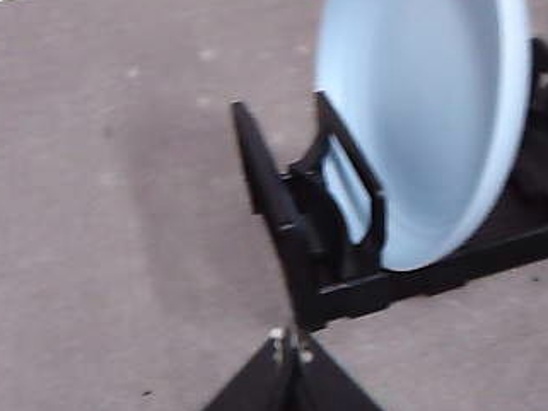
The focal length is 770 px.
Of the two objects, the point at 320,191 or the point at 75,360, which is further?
the point at 320,191

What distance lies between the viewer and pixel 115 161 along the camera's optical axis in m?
0.561

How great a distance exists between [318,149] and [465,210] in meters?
0.141

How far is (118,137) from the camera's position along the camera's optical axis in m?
0.585

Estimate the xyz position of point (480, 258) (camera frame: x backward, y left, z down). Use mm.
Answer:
(-422, -113, 29)

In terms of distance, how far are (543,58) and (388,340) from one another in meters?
0.199

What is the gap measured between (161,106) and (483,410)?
0.352 m

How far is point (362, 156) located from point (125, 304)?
0.539 ft

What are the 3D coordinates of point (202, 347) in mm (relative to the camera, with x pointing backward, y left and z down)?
(-422, 39, 77)

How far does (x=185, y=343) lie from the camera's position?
1.393 feet

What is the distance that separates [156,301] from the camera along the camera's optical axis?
45.2 centimetres

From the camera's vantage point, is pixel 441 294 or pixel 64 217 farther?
pixel 64 217

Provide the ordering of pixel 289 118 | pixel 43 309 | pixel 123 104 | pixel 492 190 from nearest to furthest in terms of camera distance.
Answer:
pixel 492 190 → pixel 43 309 → pixel 289 118 → pixel 123 104

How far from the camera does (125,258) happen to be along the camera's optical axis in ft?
1.582

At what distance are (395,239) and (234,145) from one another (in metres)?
0.179

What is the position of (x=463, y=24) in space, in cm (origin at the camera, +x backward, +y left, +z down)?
(-38.7, -9.5, -9.1)

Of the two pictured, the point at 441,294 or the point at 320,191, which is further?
the point at 320,191

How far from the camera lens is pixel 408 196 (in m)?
0.428

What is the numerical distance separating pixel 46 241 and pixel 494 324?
283 millimetres

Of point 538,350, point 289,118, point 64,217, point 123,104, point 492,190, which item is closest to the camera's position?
point 492,190

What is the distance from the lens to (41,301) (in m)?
0.464

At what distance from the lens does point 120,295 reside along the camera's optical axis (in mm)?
458

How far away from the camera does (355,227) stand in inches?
17.79
